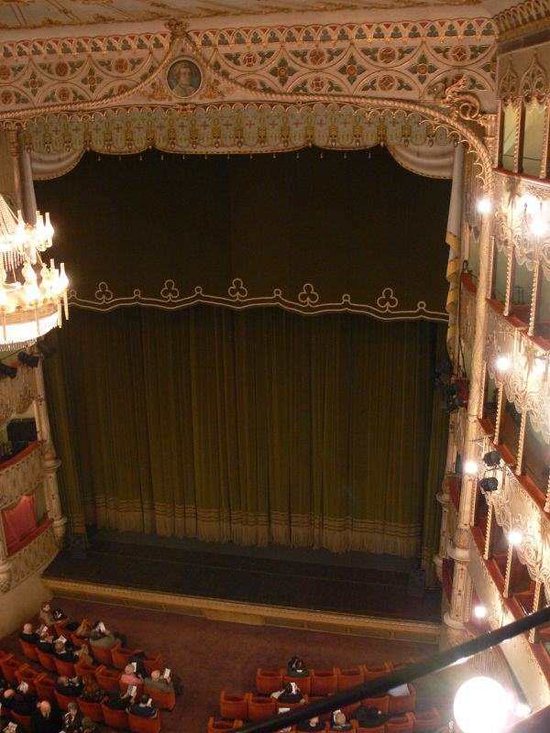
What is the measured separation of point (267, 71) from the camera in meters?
8.45

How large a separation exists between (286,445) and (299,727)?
13.9 feet

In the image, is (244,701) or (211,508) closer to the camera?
(244,701)

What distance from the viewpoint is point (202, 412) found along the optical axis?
12.0 meters

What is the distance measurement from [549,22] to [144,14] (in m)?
4.36

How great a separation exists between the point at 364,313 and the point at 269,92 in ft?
10.8

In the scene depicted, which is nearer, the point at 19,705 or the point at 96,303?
the point at 19,705

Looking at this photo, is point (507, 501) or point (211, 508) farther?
point (211, 508)

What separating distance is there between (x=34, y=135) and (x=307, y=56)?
4.04 meters

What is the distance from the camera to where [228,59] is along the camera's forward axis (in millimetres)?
8484

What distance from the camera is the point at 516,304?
25.2ft

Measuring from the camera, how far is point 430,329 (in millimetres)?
10719

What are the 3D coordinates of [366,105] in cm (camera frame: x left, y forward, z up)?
(-103, 838, 294)

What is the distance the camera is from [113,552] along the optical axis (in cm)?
1245

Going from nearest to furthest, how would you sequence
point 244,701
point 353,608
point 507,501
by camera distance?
point 507,501, point 244,701, point 353,608

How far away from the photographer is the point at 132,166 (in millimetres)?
10562

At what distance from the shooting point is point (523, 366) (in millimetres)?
6801

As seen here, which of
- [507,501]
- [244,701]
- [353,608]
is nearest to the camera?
[507,501]

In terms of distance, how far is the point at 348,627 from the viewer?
10773mm

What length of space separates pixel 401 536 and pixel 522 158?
21.7 ft

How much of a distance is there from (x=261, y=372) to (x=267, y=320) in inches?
33.8

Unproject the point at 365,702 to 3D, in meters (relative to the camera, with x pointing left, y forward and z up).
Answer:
(-1.10, 9.03, -4.08)

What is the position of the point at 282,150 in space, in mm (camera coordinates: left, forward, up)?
(-98, 9398, 2727)
